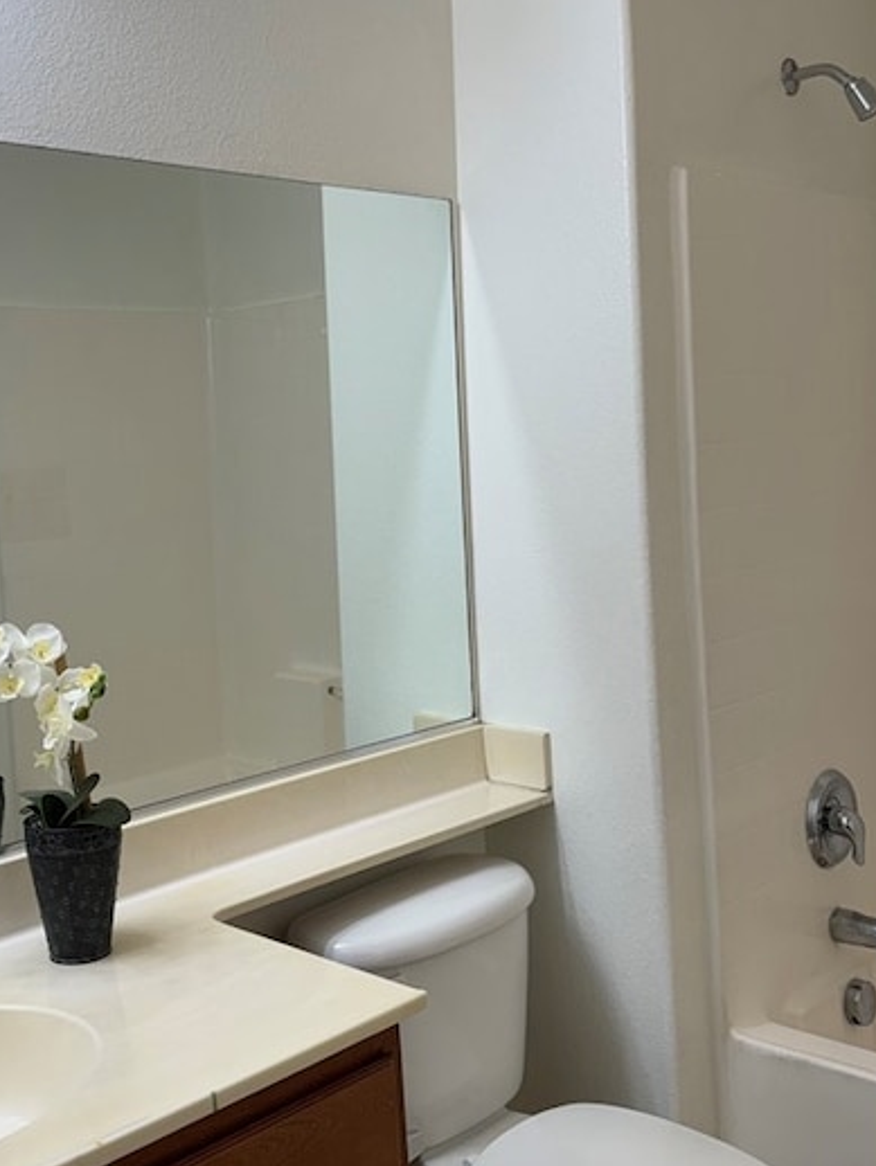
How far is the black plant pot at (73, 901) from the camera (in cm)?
160.3
